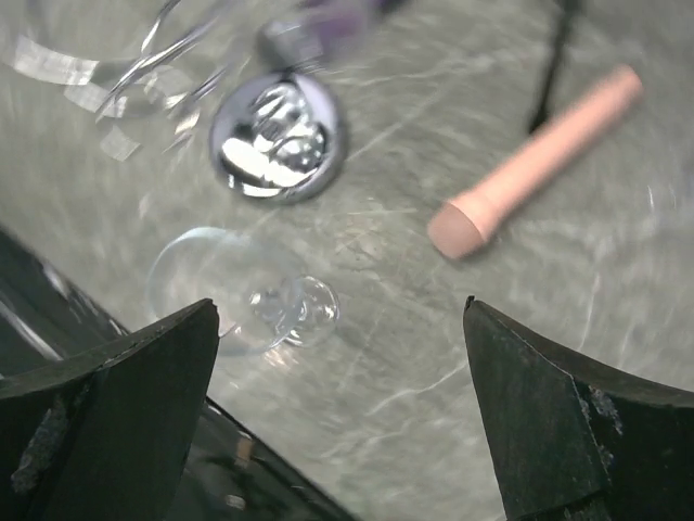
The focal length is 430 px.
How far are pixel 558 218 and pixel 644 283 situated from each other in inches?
3.61

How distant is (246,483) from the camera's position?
393mm

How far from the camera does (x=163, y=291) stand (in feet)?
1.46

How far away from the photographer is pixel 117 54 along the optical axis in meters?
0.51

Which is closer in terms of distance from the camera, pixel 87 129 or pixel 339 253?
pixel 339 253

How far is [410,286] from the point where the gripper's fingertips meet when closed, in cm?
26.3

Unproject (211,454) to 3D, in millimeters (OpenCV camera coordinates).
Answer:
(-136, 186, 402)

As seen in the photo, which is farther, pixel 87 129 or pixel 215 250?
pixel 87 129

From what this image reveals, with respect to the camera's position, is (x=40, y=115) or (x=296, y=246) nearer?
(x=296, y=246)

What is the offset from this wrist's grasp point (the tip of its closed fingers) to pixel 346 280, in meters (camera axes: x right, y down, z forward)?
(-0.003, 0.003, 0.267)

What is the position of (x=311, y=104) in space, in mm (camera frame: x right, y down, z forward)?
(-44, -156, 435)

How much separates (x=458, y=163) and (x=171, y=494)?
37.6 cm

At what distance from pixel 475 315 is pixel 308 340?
0.29 metres

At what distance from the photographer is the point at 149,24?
51.2 centimetres

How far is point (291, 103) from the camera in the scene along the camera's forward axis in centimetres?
43.8

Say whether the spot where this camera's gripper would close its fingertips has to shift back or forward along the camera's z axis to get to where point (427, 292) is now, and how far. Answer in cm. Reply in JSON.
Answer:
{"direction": "forward", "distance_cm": 25.3}

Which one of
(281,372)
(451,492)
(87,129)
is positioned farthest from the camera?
(87,129)

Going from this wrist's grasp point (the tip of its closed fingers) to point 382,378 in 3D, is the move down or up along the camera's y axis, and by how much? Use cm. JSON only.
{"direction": "down", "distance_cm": 9.2}

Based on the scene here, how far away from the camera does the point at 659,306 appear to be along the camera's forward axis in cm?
36.9

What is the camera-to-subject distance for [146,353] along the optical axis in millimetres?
100

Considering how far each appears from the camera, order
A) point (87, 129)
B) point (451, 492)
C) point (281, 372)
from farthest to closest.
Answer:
1. point (87, 129)
2. point (281, 372)
3. point (451, 492)

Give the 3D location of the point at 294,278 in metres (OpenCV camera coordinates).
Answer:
(-0.060, 0.020, 0.425)

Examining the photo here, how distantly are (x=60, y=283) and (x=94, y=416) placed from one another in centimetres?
47.3

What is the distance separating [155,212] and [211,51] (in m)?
0.20

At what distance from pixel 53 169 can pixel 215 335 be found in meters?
0.48

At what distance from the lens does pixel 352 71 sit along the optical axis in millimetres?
457

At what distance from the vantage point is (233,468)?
0.40m
